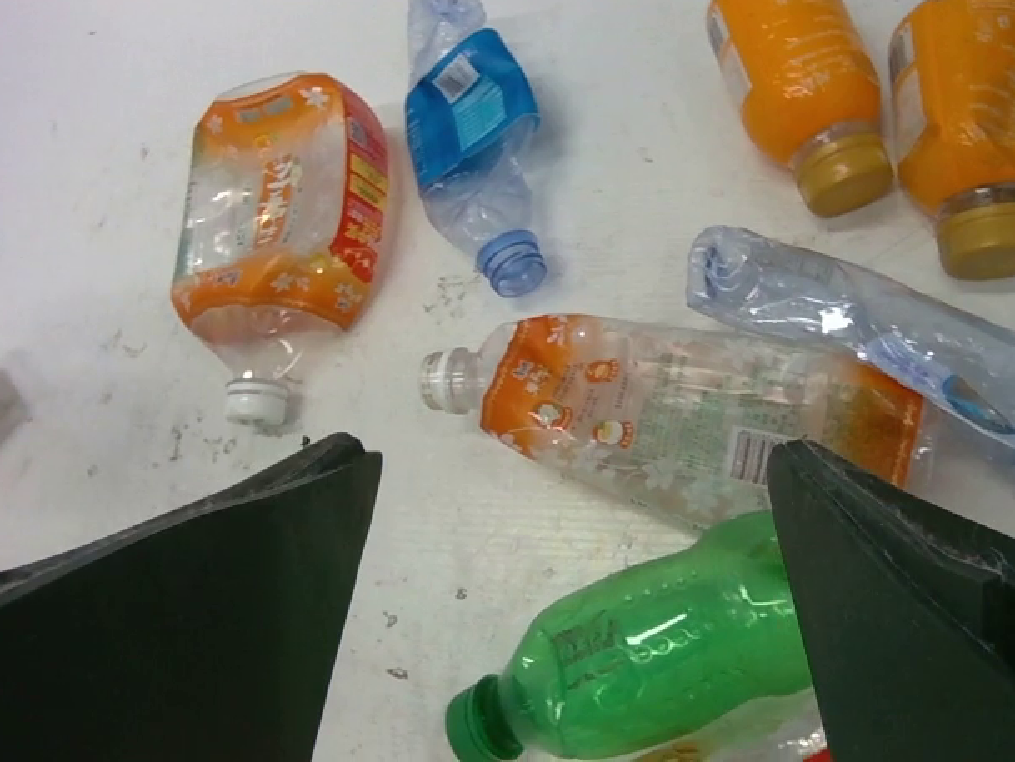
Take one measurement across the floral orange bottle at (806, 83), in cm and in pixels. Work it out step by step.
Actual size ~ 5.9 cm
Edge pixels: (740, 114), (867, 56)
Size in pixels = sqrt((867 - 740)**2 + (114 - 56)**2) = 140 px
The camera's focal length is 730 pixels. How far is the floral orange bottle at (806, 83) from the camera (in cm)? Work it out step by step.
Distance from the camera = focal length * actual size / size in pixels = 730 * 5.9 / 140 = 30.8 cm
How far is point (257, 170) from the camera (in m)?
0.413
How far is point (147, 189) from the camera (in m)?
0.510
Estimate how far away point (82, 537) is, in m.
0.410
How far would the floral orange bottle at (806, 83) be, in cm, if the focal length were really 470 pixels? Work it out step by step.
Distance from the camera = focal length * actual size / size in pixels = 470 * 5.9 / 140 = 19.8 cm
